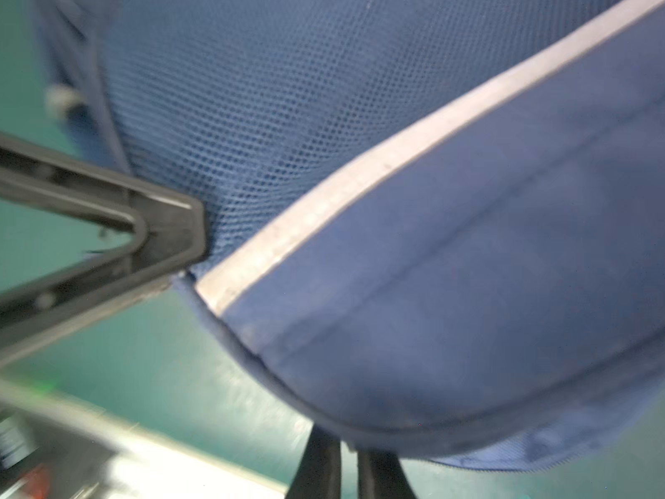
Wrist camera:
Of the two, point (376, 26) and point (160, 474), the one nearest the camera is point (376, 26).
A string stretched from point (160, 474) to point (254, 431) would measure 10.0 cm.
Measured from the camera, point (649, 481) is 19.2 cm away.
